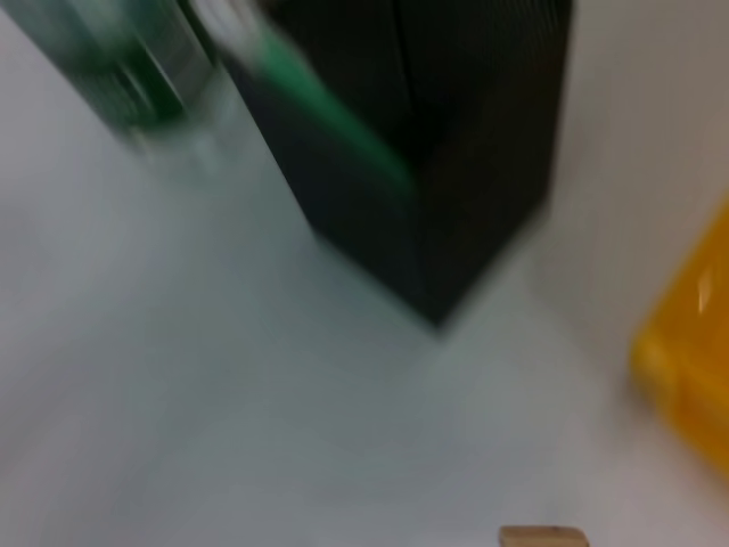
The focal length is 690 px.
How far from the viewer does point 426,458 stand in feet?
0.859

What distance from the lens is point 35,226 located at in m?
0.337

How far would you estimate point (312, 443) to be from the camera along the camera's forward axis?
0.271 metres

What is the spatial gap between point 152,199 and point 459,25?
174mm

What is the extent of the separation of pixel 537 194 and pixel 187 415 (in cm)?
16.6

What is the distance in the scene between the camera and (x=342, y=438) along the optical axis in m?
0.270

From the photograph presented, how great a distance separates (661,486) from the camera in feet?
0.805

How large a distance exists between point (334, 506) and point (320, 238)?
111 millimetres

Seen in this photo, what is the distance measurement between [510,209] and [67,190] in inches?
8.69

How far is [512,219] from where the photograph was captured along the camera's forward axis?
261 mm

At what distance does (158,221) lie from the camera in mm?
325

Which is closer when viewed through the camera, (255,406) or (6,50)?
(255,406)

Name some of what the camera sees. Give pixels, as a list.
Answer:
- green art knife (332, 114)
- eraser (543, 536)
- trash can (689, 354)
- pen holder (456, 149)

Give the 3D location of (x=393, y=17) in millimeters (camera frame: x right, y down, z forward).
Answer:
(8, -91, 245)

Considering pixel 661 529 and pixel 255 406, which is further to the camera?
pixel 255 406

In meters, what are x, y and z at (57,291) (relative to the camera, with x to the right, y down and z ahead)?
(-0.144, 0.007, 0.319)

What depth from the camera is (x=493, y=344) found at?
10.86 inches

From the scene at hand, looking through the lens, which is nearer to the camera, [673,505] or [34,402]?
[673,505]
